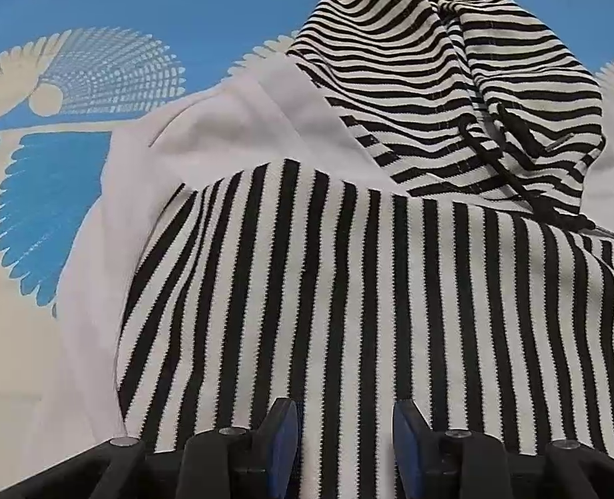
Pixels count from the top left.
Please tell me the depth of the surface at (566, 14) as seen from the camera. In meters, please. Round it.
Around 0.47 m.
How far off is the surface at (566, 14) from the surface at (402, 214)? In meters, please. Round it.
Estimated: 0.42 m.
Depth to the surface at (42, 164), please. In meters, please. Round it.
Around 0.31 m.
0.5 m: is the surface at (331, 458) farther than that from the camera? True or false?
false
How far is it from the surface at (90, 238) over to the surface at (42, 164)? In meters, please. Round it.
Estimated: 0.11 m.
